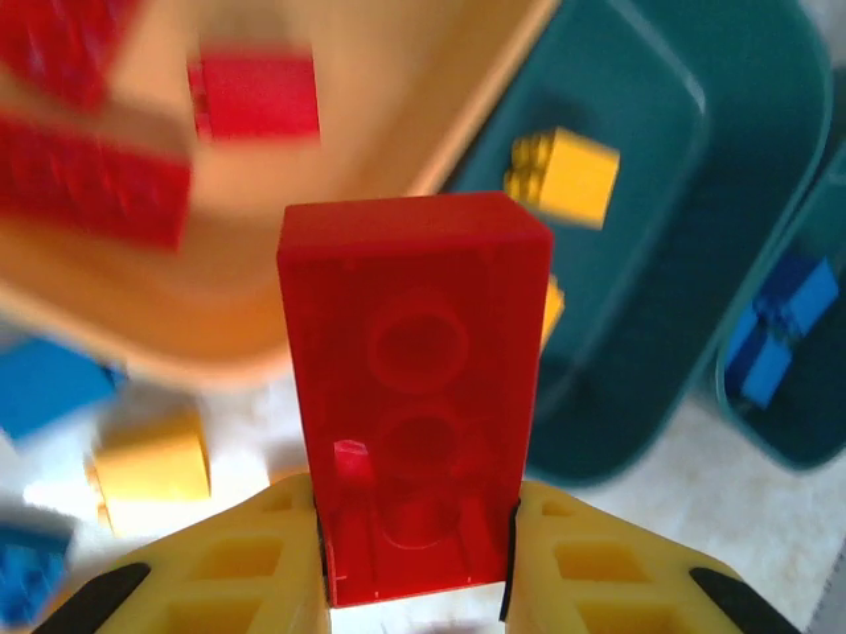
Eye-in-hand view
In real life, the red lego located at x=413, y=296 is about 0.06 m long.
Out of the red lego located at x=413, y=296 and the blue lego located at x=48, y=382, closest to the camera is the red lego.
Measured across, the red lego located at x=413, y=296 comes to 0.03 m.
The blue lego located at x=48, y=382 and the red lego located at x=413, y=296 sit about 0.18 m from each other.
